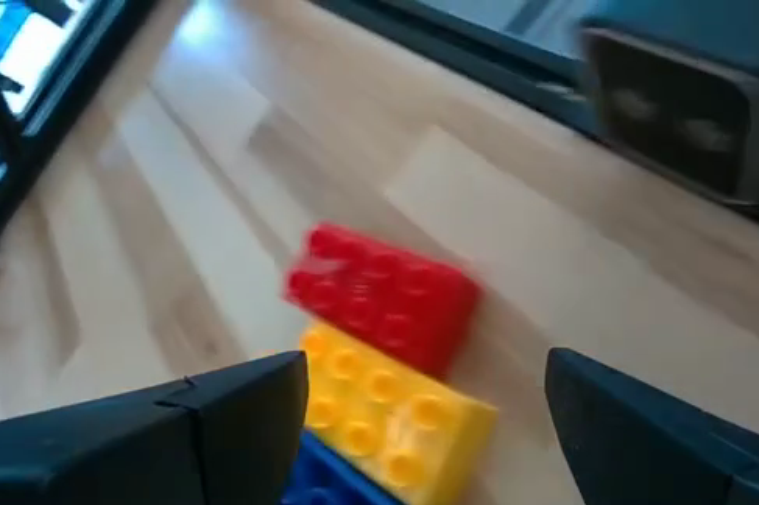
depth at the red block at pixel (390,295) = 14.8 centimeters
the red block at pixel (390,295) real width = 2.9 centimeters
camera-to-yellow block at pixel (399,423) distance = 13.4 centimeters
